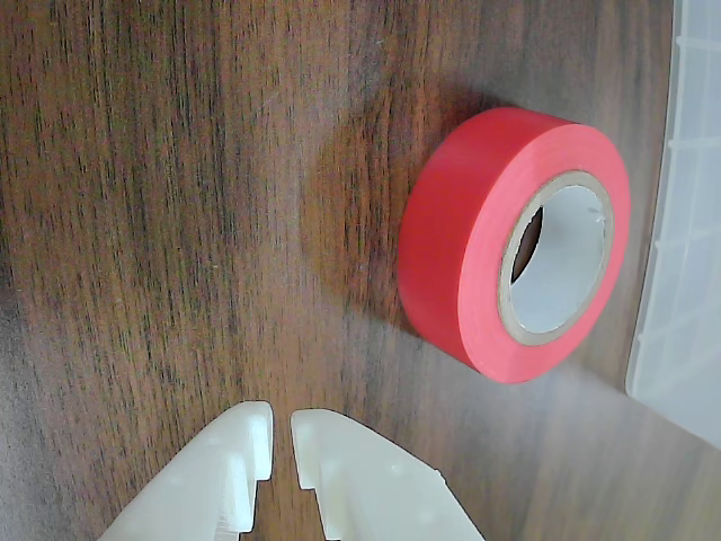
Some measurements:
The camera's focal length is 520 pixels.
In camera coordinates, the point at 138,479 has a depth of 0.161 m.
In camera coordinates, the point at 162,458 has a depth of 0.162 m.
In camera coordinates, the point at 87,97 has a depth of 0.120 m.
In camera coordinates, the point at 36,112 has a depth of 0.114 m.
